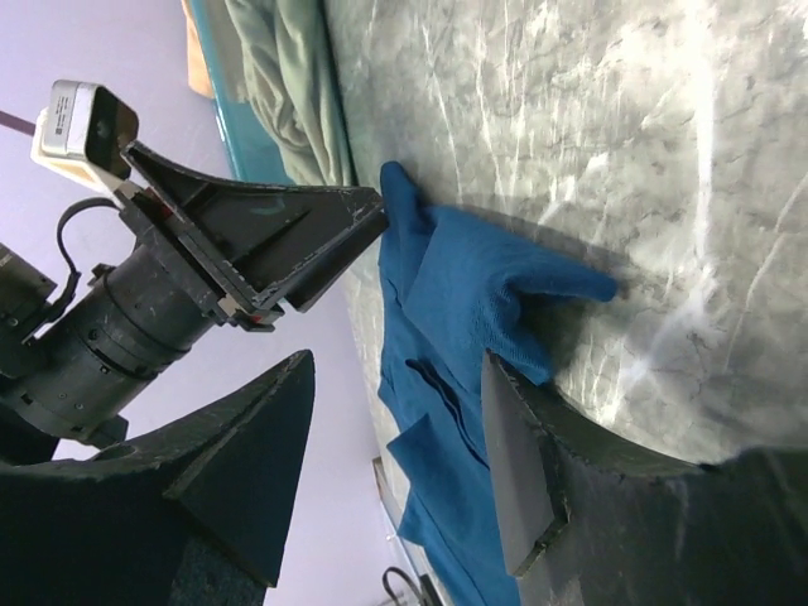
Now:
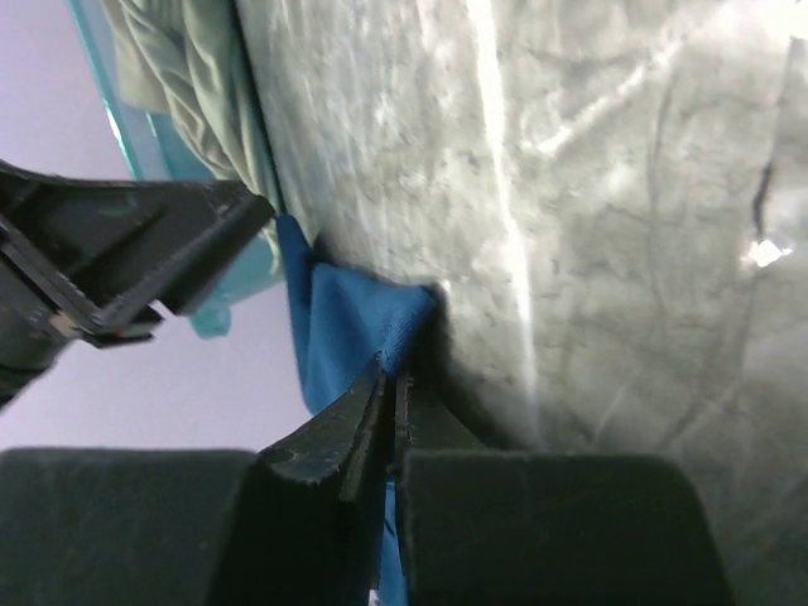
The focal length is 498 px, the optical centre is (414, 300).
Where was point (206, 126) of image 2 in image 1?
[285, 102]
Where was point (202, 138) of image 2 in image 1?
[279, 113]
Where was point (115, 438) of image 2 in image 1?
[166, 415]
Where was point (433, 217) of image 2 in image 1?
[595, 99]
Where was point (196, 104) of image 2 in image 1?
[279, 79]
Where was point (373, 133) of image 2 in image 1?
[521, 47]
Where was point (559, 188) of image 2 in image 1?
[766, 9]
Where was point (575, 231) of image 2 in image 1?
[778, 39]
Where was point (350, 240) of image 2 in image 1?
[460, 171]
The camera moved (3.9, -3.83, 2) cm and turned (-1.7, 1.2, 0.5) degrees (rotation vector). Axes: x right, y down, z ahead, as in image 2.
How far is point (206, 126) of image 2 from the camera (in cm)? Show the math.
In image 1: (285, 102)
Lens distortion: small
With the camera's turn undone = (285, 102) rotated by (1.7, -1.2, -0.5) degrees = (270, 85)
Parallax in x = 270 − 206 = 64 px
Pixels from centre = 270 − 414 = -144 px
Depth = (focal length × move right − pixels from centre × move ahead) / parallax = (498 × 3.9 − (-144) × 2) / 64 = (1942.2 − (-288)) / 64 = 2230.2 / 64 = 34.8 cm
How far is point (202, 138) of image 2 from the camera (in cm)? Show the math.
In image 1: (279, 113)
Lens distortion: small
With the camera's turn undone = (279, 113) rotated by (1.7, -1.2, -0.5) degrees = (264, 96)
Parallax in x = 264 − 202 = 62 px
Pixels from centre = 264 − 414 = -150 px
Depth = (focal length × move right − pixels from centre × move ahead) / parallax = (498 × 3.9 − (-150) × 2) / 62 = (1942.2 − (-300)) / 62 = 2242.2 / 62 = 36.2 cm
